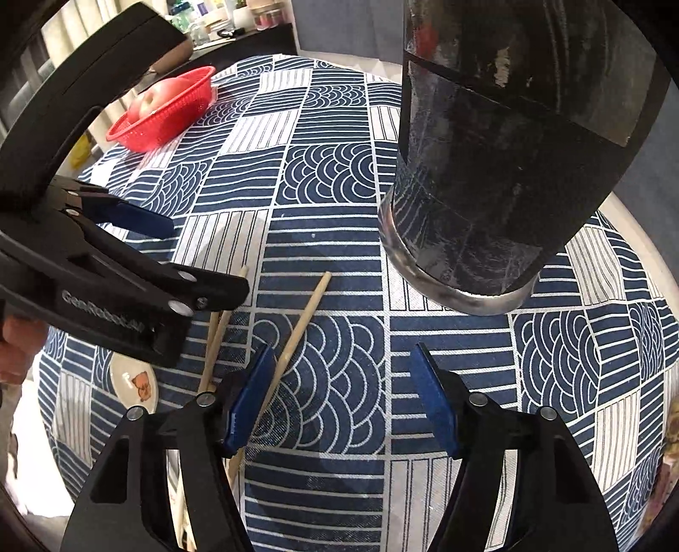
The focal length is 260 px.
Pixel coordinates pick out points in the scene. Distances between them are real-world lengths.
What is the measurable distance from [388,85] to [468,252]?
276 mm

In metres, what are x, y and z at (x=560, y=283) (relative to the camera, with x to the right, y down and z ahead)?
(0.151, 0.001, 0.131)

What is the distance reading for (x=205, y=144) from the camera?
225mm

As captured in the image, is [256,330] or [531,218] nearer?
[531,218]

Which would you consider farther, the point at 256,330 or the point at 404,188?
the point at 256,330

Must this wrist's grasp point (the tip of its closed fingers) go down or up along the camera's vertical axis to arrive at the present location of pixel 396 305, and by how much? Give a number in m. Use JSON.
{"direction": "up", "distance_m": 0.025}

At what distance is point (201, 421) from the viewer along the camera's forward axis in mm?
62

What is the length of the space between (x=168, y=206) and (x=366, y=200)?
171 mm

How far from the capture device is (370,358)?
0.12 meters

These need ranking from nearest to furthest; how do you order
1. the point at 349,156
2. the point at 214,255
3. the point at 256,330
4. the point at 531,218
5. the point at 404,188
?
the point at 531,218 < the point at 404,188 < the point at 256,330 < the point at 214,255 < the point at 349,156

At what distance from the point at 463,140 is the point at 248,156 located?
19.5 cm

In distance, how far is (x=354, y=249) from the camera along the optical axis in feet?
0.50

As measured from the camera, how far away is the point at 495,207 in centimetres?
7.3

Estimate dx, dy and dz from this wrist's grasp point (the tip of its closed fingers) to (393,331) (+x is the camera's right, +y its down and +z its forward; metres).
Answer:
(0.026, -0.012, 0.001)

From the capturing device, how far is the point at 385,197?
163 mm

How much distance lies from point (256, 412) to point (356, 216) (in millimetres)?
126

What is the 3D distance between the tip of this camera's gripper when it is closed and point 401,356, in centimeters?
3.0

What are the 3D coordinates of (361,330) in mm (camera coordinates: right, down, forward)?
(11, 25, 131)

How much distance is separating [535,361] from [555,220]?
0.09 meters

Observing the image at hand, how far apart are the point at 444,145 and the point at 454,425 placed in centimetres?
8.8

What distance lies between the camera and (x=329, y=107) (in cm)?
23.2

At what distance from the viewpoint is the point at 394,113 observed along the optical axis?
0.22 metres

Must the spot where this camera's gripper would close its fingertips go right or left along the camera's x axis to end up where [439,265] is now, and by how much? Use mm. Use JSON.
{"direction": "right", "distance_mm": 47}

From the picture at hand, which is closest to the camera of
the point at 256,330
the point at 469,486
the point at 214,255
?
the point at 469,486

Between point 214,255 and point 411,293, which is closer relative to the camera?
point 411,293

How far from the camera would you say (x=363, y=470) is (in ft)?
0.33

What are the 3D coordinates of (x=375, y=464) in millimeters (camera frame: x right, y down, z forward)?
(17, 86, 101)
